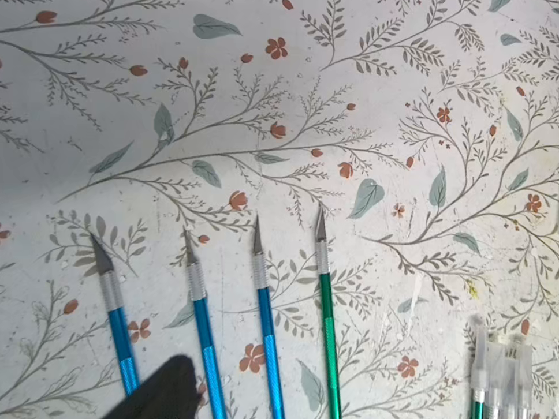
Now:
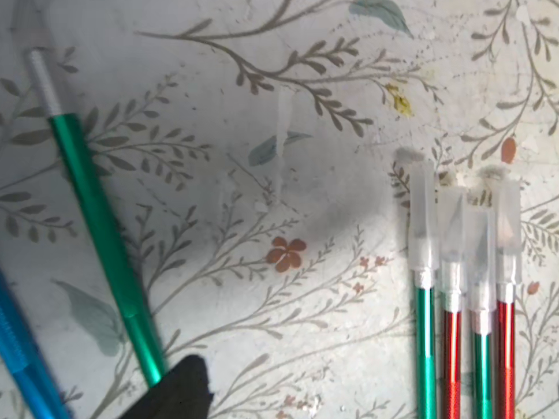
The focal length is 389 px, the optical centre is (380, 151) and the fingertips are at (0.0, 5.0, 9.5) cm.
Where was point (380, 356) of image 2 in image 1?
out of view
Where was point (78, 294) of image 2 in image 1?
[306, 370]
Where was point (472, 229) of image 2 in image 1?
[506, 370]
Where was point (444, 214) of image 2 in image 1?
[491, 358]
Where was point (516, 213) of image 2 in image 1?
[529, 365]
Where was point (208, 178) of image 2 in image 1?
[377, 316]
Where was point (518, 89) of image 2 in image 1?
[531, 292]
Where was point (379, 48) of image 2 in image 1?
[464, 260]
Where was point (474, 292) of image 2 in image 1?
[505, 411]
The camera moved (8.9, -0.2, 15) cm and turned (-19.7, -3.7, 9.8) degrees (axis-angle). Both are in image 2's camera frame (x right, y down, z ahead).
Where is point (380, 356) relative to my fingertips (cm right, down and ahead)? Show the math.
In image 1: out of view, so can't triangulate
Depth ≈ 16.1 cm
Right of the camera ≈ 0.0 cm
Down from the camera ≈ 7.9 cm
From the fingertips = (right, down, depth) - fingertips = (0.0, 7.9, 16.1) - (0.0, 5.0, 9.5) = (0.0, 2.9, 6.6) cm
Would closing now pinch that exact spot? no
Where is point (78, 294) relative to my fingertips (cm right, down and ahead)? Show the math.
In image 1: (306, 370)
Lens distortion: small
Without the rotation = (306, 370) rotated by (19.7, 3.7, -9.8) degrees = (362, 223)
Shift in x = 362 - 78 = 284 px
Pixels from centre = 362 - 380 = -18 px
Depth = (focal length × move right - pixels from centre × move ahead) / shift = (389 × 8.9 - (-18) × 15) / 284 = (3462.1 - (-270)) / 284 = 3732.1 / 284 = 13.1 cm
Right of the camera ≈ -10.2 cm
Down from the camera ≈ 4.5 cm
From the fingertips = (right, down, depth) - fingertips = (-10.2, 4.5, 13.1) - (0.0, 5.0, 9.5) = (-10.2, -0.5, 3.6) cm
Would closing now pinch that exact spot? no
